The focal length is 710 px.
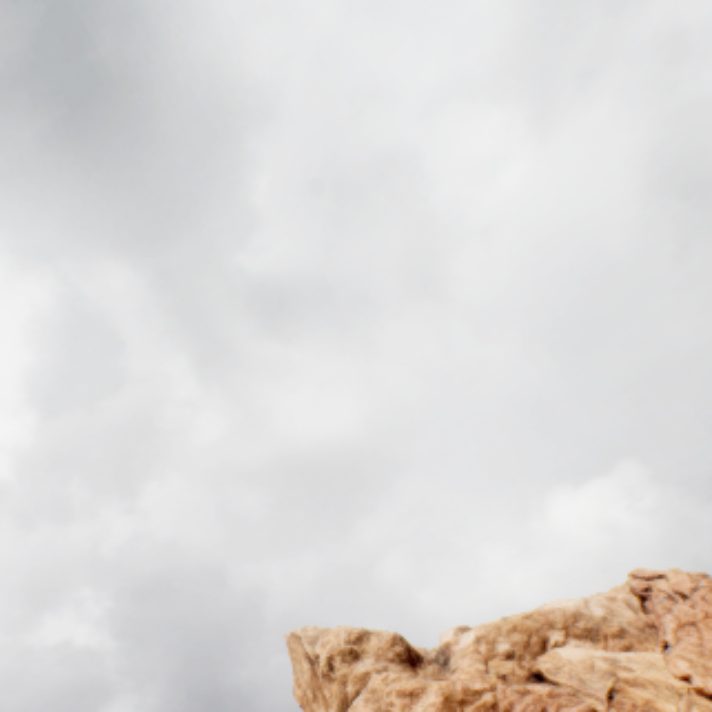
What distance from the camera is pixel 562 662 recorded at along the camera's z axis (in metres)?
59.2

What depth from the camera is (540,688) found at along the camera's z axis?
5289 centimetres

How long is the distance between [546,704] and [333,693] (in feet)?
62.5

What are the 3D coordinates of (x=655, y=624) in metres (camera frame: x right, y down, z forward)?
(28.74, 26.88, 66.75)

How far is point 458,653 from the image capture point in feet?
212

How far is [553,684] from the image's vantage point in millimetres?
56181

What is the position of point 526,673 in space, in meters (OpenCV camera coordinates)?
(15.28, 29.19, 60.32)

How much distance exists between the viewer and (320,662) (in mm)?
61664

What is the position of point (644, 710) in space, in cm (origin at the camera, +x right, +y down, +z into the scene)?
(2320, 2930, 5437)

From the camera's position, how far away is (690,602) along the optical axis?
211 feet

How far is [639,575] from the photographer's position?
242 ft

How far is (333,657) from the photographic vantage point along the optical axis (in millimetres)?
61435

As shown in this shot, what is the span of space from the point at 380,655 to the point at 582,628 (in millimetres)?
19859

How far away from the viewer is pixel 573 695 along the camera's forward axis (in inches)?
2062
